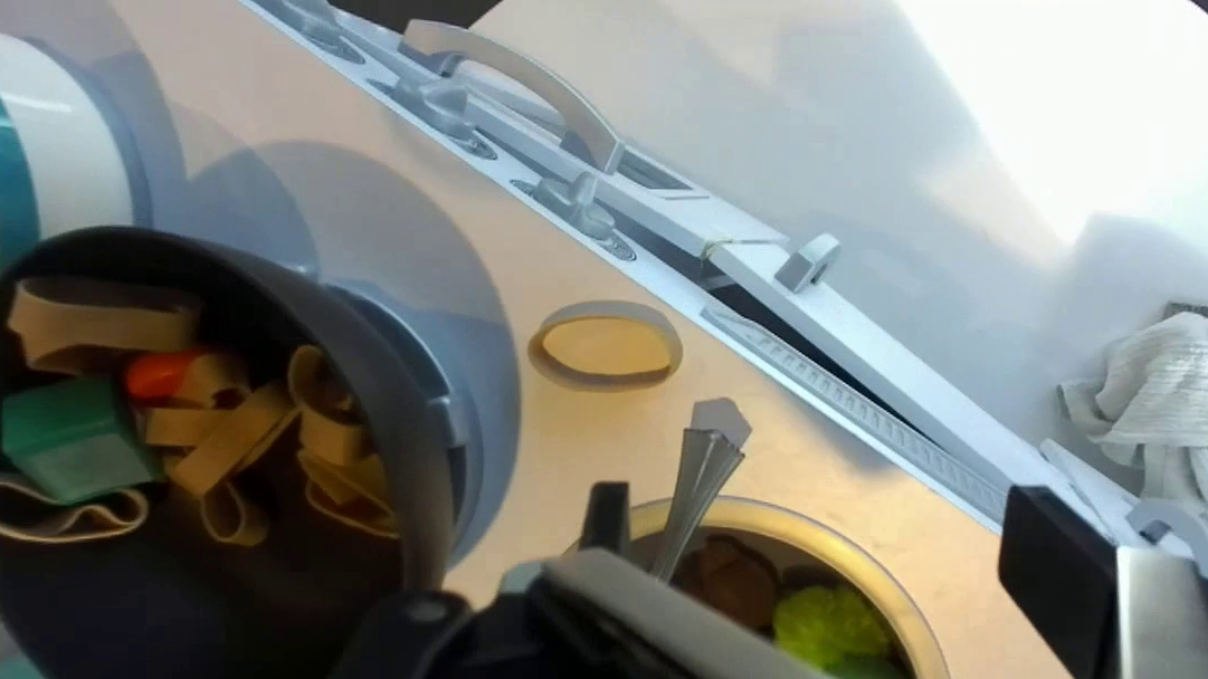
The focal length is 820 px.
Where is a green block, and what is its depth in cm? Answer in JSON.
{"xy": [77, 437], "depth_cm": 26.1}
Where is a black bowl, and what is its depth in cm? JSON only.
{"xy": [208, 659], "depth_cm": 29.1}
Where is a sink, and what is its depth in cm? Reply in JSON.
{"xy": [845, 557], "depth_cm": 28.0}
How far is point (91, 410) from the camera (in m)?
0.263
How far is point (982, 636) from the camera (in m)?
0.277
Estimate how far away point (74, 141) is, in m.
0.280
